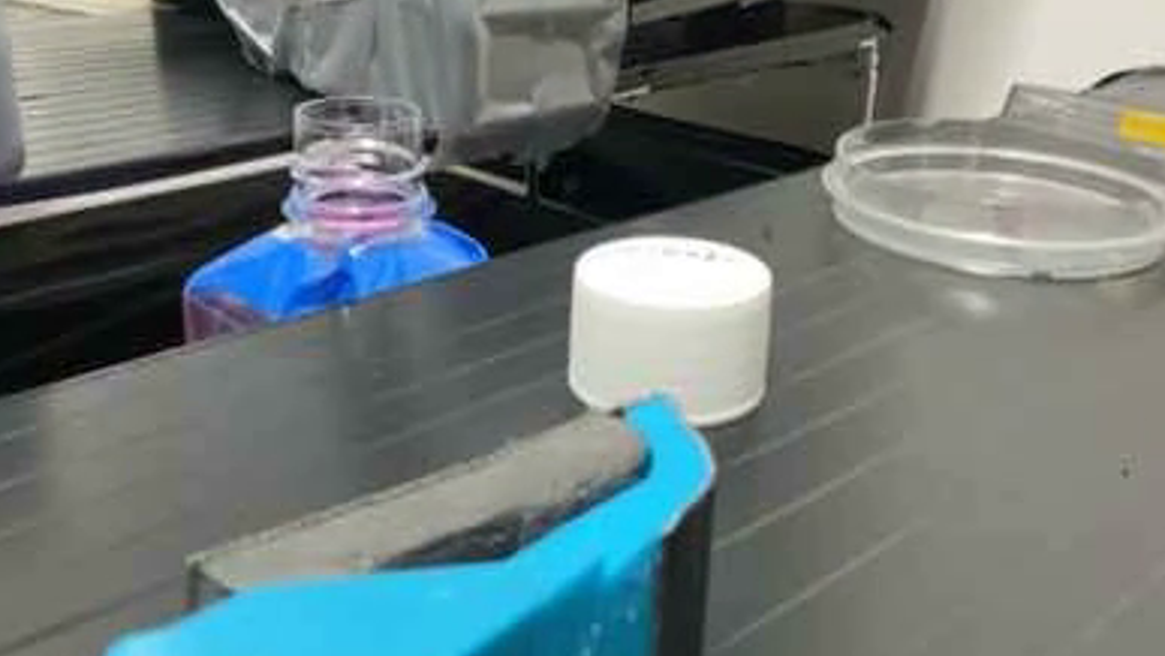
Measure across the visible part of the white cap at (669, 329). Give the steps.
Actual size ≈ 3.8 cm
Opposite edges: (570, 318), (767, 340)
Size in the image = √((767 − 570)² + (340 − 318)²) = 198 px
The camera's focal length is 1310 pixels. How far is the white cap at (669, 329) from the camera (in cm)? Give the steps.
Depth = focal length × actual size / size in the image = 1310 × 3.8 / 198 = 25.1 cm
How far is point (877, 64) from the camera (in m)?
0.70
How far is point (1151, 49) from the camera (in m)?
0.69
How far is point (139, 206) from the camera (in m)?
0.42
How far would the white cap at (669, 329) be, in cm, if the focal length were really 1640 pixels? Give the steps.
Depth = focal length × actual size / size in the image = 1640 × 3.8 / 198 = 31.5 cm
